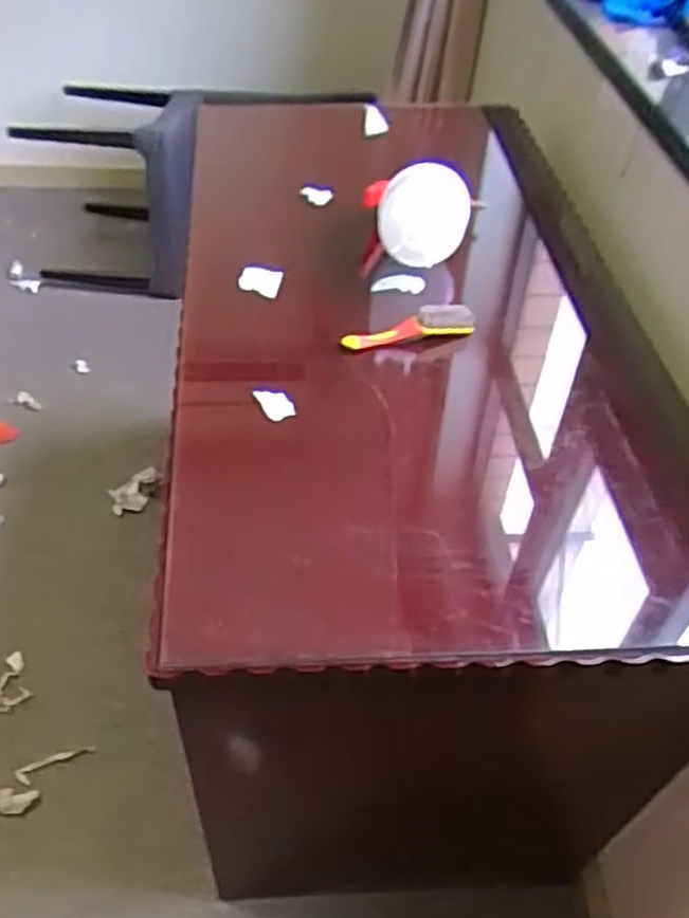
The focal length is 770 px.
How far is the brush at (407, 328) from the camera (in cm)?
95.5
